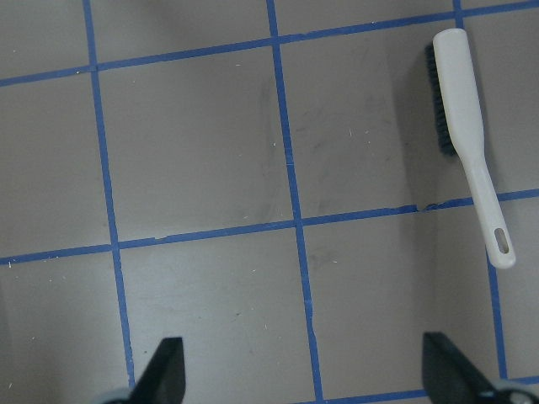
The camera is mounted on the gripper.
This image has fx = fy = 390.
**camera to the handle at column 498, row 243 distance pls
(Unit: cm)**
42 centimeters

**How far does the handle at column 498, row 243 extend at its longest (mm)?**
123 millimeters

